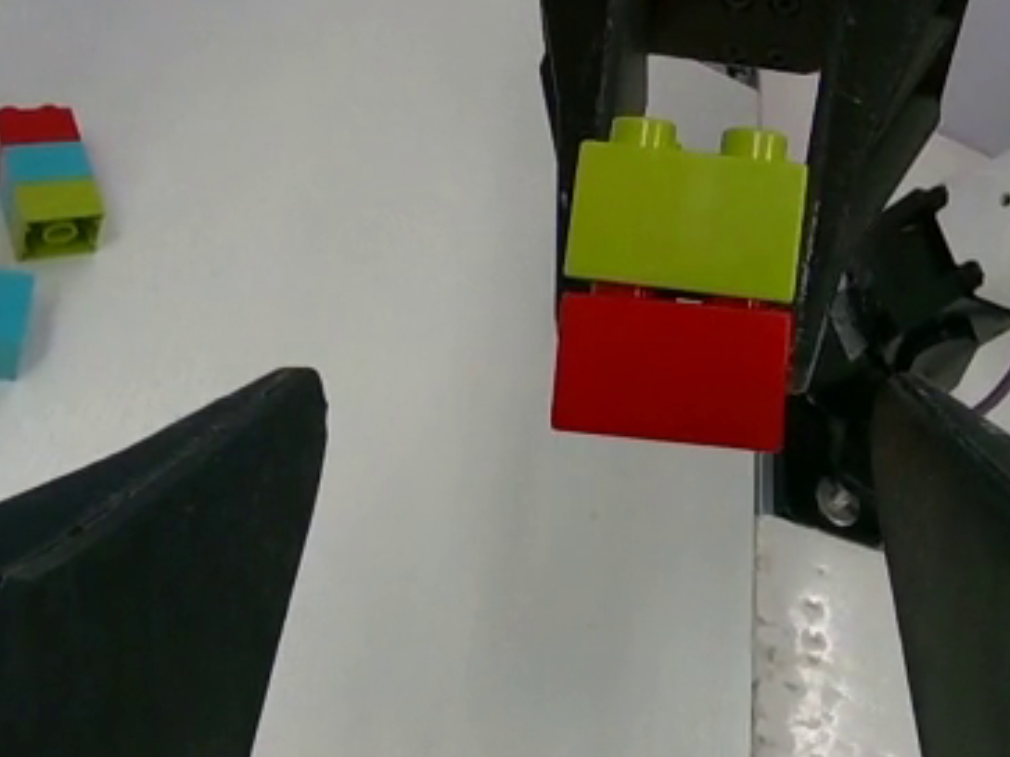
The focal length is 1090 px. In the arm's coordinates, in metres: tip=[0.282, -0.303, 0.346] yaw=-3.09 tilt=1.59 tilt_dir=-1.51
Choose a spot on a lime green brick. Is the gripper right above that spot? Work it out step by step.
Lime green brick: pixel (669, 218)
Spot straight below the gripper: (588, 393)
Gap right in the picture: about 0.001 m
Gap up in the picture: about 0.016 m
Picture right, in the arm's axes = (cos(yaw), sin(yaw)) = (cos(-3.09), sin(-3.09)) = (-0.999, -0.052)
Picture up, in the arm's axes = (-sin(yaw), cos(yaw)) = (0.052, -0.999)
Move = gap right * picture right + gap up * picture up = 0.001 * (-0.999, -0.052) + 0.016 * (0.052, -0.999) = (0.000, -0.016) m
New position = tip + move = (0.282, -0.303) + (0.000, -0.016) = (0.282, -0.319) m
Length of the move = sqrt(0.000^2 + (-0.016)^2) = 0.016 m
Lined up (within 0.02 m)? 0.016 < 0.02, so yes
